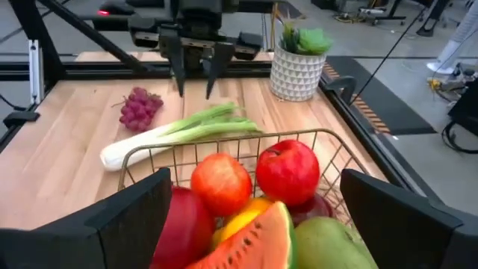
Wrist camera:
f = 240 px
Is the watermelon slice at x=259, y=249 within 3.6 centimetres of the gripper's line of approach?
Nope

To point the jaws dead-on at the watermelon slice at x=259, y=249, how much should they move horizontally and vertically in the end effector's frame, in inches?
Go 0.2 inches right and 3.4 inches down.

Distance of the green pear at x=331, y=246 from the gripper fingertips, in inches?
My estimate: 5.5 inches.

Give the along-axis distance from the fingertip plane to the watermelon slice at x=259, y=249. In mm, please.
44 millimetres along the approach axis.

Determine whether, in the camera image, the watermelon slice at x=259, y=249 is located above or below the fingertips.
In the camera image, the watermelon slice at x=259, y=249 is below the fingertips.

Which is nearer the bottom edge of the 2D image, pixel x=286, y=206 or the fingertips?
Pixel x=286, y=206 is closer to the bottom edge than the fingertips.

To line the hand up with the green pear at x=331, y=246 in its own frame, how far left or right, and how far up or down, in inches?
Go 2.7 inches right and 4.1 inches down.

